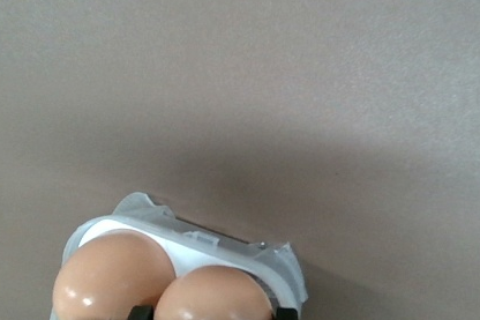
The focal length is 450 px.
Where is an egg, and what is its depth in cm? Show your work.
Pixel: (121, 272)
Opposite edges: (79, 248), (131, 308)
Size in the image = √((131 - 79)² + (308 - 248)²) = 79 px
Real size ≈ 2.9 cm
Distance from the camera = focal length · real size / size in the image = 450 · 2.9 / 79 = 16.5 cm
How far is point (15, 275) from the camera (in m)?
0.233
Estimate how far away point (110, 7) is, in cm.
20.9
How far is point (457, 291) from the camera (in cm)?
18.6
